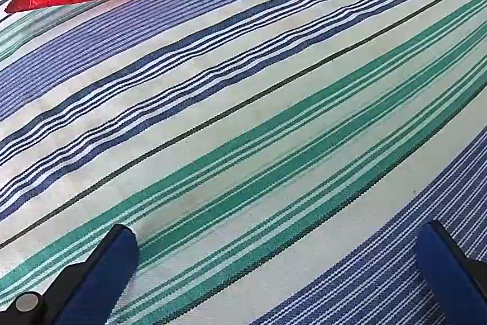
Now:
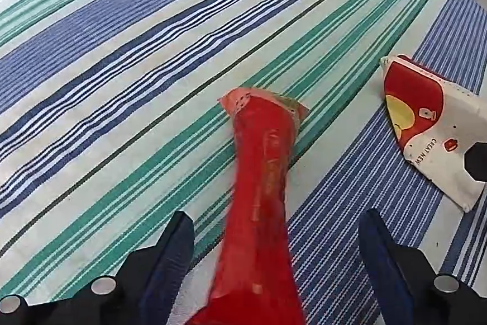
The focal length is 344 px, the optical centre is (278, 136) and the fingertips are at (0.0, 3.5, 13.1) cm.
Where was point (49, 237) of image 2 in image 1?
[156, 177]
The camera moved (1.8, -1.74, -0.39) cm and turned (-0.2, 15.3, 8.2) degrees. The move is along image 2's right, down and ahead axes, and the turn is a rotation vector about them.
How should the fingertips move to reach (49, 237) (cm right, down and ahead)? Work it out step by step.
Match in image 1: (156, 177)
Lens distortion: too large to triangulate
Estimated depth ≈ 11.5 cm
Right of the camera ≈ -9.5 cm
Down from the camera ≈ 4.2 cm
From the fingertips = (right, down, depth) - fingertips = (-9.5, 4.2, 11.5) - (0.0, 3.5, 13.1) = (-9.5, 0.7, -1.6) cm
Between the fingers? no
